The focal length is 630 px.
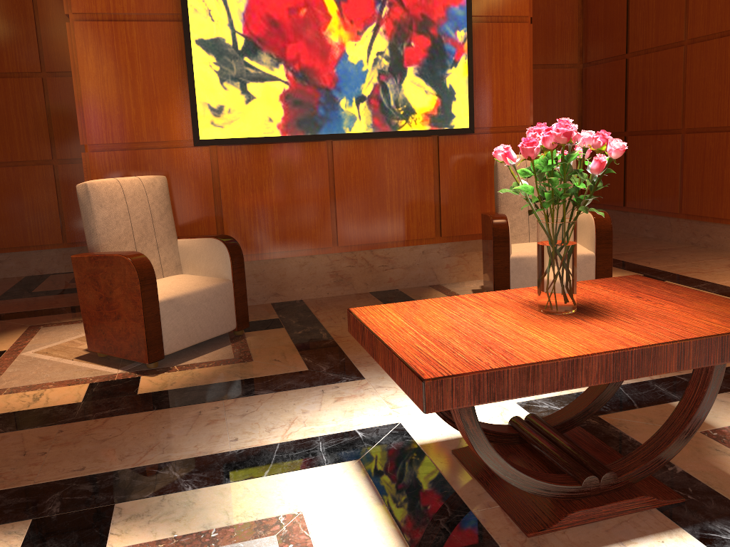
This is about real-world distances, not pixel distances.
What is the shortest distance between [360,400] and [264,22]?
265 centimetres

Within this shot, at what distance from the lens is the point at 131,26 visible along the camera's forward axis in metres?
3.99

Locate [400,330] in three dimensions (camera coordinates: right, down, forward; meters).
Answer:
(0.10, 0.24, 1.87)

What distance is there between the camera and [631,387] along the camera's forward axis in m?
2.70

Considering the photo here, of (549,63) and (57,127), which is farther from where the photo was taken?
(549,63)

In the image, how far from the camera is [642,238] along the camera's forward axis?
646 cm

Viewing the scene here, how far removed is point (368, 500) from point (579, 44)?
6.66 m

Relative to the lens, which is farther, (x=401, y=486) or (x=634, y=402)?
(x=634, y=402)

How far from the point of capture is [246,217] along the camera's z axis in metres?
4.34

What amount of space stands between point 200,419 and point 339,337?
1.17 m

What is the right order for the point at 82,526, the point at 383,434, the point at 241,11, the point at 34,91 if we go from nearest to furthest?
1. the point at 82,526
2. the point at 383,434
3. the point at 241,11
4. the point at 34,91

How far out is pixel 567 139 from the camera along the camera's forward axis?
176 centimetres

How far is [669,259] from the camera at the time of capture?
211 inches

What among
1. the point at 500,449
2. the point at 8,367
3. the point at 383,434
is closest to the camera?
the point at 500,449

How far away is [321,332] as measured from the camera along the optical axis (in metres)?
3.73

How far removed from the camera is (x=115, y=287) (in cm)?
322

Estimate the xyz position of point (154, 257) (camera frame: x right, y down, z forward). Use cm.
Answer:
(-122, 5, 366)

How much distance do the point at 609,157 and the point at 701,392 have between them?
2.51 feet

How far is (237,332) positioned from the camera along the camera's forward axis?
12.2 ft

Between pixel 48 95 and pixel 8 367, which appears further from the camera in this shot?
pixel 48 95

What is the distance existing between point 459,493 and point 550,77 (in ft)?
20.3

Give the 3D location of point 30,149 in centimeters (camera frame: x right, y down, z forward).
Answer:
(-312, -92, 589)

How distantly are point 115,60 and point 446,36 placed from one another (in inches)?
88.0
